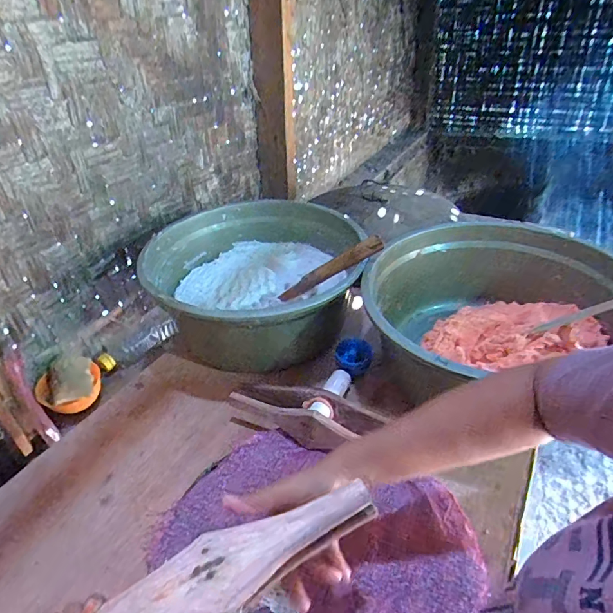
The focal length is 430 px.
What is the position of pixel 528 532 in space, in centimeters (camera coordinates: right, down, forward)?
(71.6, 72.8, 138.0)

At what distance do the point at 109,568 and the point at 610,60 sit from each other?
7.481ft

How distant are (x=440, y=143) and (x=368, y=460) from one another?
2.010 metres

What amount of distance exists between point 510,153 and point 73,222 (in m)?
1.984

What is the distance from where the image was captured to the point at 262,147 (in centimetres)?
118.1

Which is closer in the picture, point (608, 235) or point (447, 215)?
point (447, 215)

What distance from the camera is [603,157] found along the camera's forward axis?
1559 mm

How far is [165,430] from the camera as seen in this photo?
0.685 meters

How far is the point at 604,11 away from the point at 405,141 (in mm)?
841

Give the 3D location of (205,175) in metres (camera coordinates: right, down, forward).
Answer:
(-0.250, -0.323, 1.059)

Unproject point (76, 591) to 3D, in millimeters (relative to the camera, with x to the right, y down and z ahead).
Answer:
(-267, 331, 499)

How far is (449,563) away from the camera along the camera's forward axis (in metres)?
0.486

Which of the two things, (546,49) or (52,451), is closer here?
(52,451)

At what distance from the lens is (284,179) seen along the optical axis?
49.92 inches

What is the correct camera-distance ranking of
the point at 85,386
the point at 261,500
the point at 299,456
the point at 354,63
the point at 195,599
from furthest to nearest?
1. the point at 354,63
2. the point at 85,386
3. the point at 299,456
4. the point at 261,500
5. the point at 195,599

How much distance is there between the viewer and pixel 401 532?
0.518 meters

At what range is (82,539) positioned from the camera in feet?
1.815

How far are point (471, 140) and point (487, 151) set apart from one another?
0.340ft

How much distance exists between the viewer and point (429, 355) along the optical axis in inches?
21.29

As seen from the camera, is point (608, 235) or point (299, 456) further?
point (608, 235)

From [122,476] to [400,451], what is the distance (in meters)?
0.415

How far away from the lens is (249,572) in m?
0.343

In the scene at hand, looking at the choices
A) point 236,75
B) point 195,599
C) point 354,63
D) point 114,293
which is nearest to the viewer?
point 195,599
